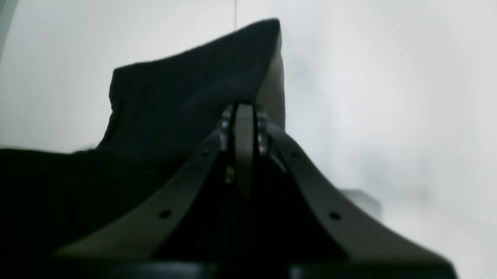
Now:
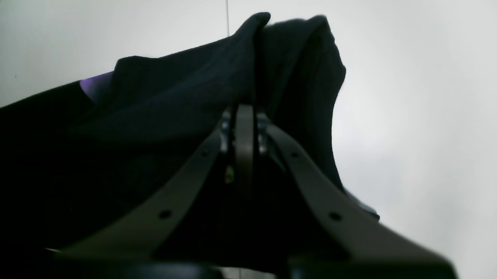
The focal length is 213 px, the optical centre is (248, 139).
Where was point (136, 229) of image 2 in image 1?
on the gripper
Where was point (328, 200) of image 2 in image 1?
on the gripper
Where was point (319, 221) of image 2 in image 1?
on the gripper
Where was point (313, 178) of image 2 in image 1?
on the gripper
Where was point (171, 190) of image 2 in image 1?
on the gripper
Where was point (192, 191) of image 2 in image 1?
on the gripper
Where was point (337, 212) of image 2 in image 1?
on the gripper
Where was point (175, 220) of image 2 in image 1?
on the gripper
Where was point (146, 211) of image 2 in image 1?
on the gripper
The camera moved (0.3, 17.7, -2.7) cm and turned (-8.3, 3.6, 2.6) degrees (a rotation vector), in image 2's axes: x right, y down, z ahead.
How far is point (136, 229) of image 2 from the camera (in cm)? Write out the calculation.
Match in image 1: it moves with the camera, so can't triangulate
Estimated depth: about 5.3 cm
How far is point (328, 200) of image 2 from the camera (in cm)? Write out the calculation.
Match in image 1: it moves with the camera, so can't triangulate
Estimated depth: about 6.3 cm
